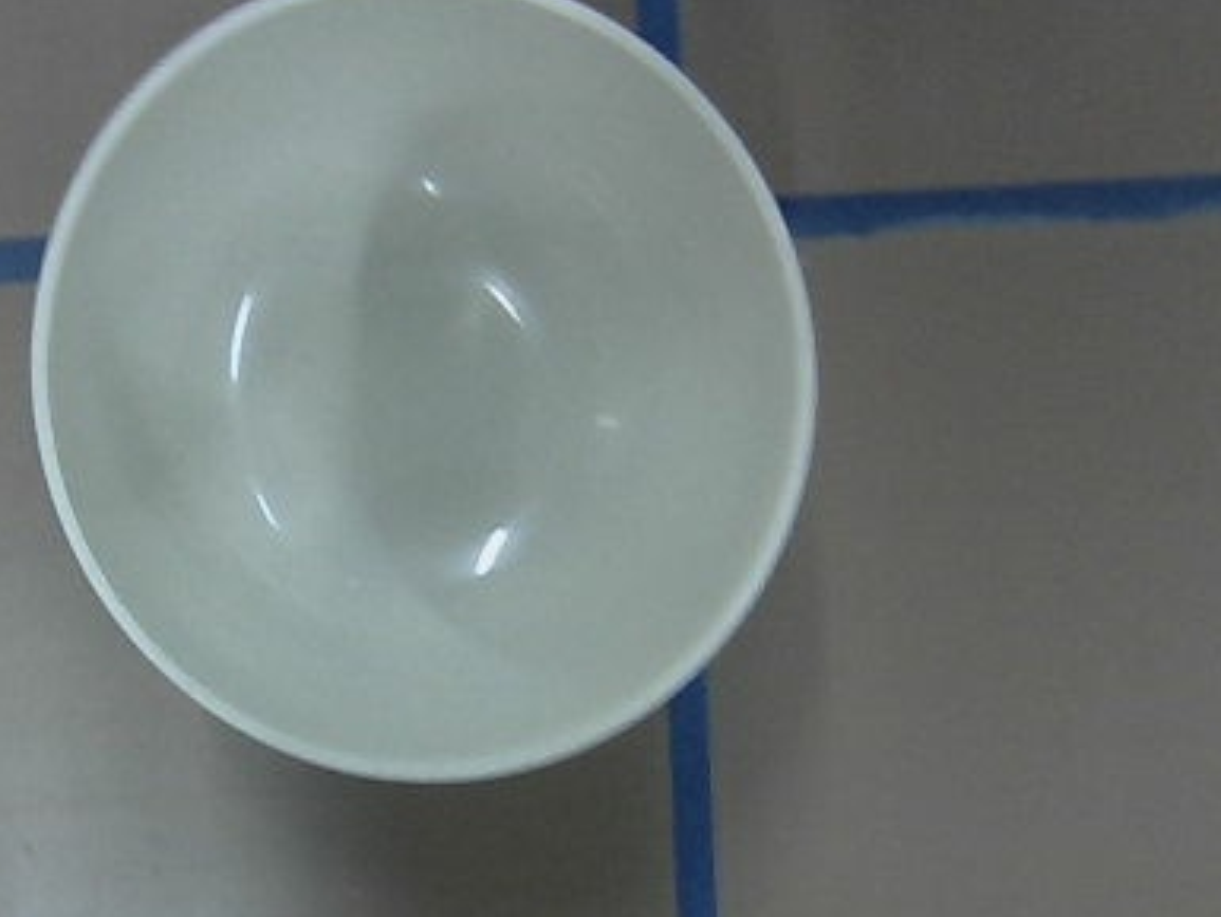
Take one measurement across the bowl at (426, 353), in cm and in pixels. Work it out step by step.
Real size ≈ 15.0 cm
Edges: (33, 372), (813, 372)
Size in the image = 813 - 33 = 780 px
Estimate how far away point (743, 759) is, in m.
0.369
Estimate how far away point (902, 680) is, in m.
0.367
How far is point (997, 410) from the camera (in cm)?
35.8
